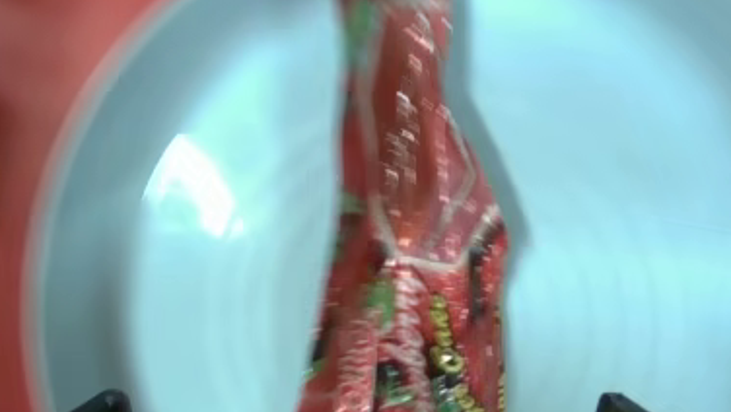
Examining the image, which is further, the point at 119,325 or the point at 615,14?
the point at 119,325

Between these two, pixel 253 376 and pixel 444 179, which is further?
pixel 253 376

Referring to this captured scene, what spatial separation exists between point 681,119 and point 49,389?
156 millimetres

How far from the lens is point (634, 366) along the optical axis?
0.455ft

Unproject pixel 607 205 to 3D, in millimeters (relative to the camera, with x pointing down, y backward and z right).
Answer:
(0, -137, 52)

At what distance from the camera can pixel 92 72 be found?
0.544ft

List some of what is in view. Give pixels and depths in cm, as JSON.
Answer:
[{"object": "red-and-white snack wrapper", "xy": [405, 331], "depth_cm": 14.0}, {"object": "white plate", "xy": [679, 212], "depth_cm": 13.2}]

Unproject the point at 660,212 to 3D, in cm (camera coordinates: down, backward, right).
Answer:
(0.1, -13.4, 6.2)

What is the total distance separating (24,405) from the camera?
17.7 cm

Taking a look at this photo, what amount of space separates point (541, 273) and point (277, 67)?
0.247 ft

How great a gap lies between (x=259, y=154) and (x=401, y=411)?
0.067 meters

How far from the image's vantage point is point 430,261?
139mm

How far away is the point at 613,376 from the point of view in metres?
0.140

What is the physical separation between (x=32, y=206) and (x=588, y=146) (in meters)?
0.145

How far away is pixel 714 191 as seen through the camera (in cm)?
12.9

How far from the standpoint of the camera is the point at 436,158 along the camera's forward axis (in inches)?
5.37

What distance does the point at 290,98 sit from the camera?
0.145 m
